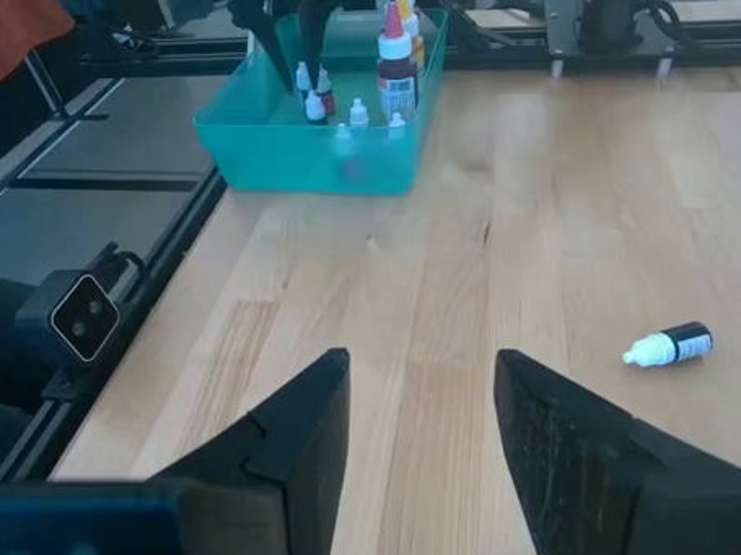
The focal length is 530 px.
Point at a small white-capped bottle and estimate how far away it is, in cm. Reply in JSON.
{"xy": [681, 342], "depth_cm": 29.3}
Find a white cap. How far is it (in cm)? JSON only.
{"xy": [359, 114], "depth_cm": 46.4}
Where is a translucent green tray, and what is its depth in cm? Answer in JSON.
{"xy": [276, 153], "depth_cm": 43.0}
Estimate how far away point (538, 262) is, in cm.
37.1
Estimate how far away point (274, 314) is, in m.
0.360
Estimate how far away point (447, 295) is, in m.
0.358
